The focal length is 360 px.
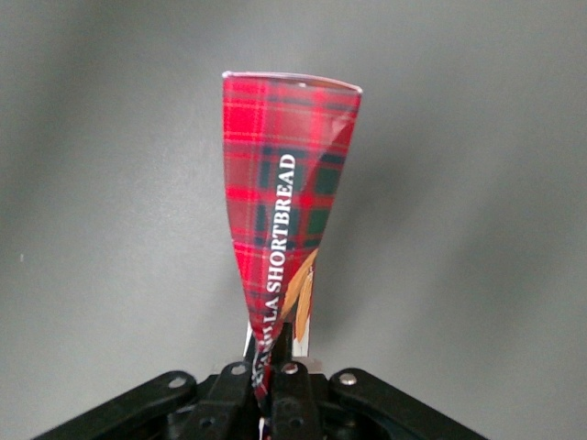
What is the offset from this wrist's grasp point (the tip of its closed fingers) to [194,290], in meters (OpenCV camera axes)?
(-0.078, 0.006, 0.153)

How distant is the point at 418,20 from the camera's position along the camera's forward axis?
0.932 feet

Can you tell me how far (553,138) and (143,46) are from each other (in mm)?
351

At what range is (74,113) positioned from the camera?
0.28 m

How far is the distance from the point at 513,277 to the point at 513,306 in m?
0.03

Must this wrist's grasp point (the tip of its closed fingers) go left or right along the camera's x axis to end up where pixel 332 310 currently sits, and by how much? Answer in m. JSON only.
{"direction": "right", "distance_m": 0.045}

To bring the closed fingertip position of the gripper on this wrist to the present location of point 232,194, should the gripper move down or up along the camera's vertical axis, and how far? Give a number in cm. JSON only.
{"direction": "up", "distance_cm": 6.2}

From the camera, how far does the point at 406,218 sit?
31.4 cm

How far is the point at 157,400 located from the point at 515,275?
33.3cm

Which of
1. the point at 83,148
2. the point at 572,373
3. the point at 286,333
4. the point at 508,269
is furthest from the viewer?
the point at 572,373

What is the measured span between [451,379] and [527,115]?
0.25 metres

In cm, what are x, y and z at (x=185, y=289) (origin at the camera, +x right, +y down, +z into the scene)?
(-9.8, 5.7, 31.6)

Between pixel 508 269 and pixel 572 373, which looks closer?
pixel 508 269

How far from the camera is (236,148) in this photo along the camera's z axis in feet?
0.35

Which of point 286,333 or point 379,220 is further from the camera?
point 379,220

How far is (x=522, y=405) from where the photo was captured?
0.35 meters

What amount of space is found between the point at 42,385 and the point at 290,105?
0.37m

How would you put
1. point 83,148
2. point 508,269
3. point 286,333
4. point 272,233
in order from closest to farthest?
1. point 272,233
2. point 286,333
3. point 83,148
4. point 508,269

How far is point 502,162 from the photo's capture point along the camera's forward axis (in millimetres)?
309

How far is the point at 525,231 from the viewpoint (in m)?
0.32

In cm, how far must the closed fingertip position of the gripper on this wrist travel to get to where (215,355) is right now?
19.0

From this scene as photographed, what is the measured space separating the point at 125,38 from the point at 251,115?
24.1 centimetres

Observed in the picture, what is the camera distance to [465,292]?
0.33m

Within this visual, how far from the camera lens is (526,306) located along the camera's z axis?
1.095 feet

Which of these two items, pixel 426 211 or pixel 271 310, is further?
pixel 426 211

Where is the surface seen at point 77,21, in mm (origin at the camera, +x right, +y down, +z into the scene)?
(-169, -157, 274)

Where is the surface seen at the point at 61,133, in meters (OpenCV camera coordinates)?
(-0.190, -0.074, 0.287)
